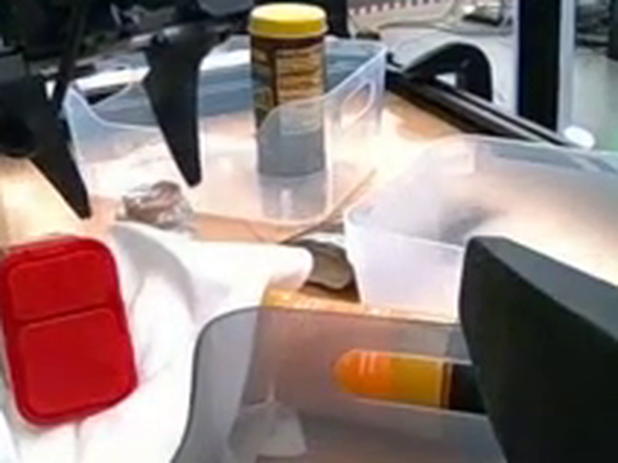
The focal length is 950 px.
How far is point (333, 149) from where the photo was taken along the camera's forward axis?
0.631 meters

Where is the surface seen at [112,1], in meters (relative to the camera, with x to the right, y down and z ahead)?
(-0.101, -0.118, 0.468)

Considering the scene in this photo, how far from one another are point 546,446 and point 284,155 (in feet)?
1.682

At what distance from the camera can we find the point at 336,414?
1.294 ft

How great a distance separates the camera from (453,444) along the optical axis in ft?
1.250

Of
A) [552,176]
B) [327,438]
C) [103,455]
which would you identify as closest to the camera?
[103,455]

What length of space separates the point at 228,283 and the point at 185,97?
149 mm

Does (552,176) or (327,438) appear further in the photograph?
(552,176)

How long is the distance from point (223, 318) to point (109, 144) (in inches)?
13.76

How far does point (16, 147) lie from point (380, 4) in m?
4.345

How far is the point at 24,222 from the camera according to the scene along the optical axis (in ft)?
2.005

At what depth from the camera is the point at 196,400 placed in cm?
31.8

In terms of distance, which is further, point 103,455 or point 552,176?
point 552,176

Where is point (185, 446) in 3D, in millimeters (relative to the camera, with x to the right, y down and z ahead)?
(-42, 71, 320)

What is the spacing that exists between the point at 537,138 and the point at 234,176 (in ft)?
0.685

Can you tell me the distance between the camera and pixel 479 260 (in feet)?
0.359

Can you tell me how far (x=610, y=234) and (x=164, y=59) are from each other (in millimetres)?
238

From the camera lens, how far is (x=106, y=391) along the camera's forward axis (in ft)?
1.190

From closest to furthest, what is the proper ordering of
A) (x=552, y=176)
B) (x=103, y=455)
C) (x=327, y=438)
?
(x=103, y=455) → (x=327, y=438) → (x=552, y=176)

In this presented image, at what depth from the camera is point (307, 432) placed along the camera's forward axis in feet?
1.309

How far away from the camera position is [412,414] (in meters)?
0.385

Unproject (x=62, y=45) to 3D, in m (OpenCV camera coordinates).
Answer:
(-0.125, -0.094, 0.463)
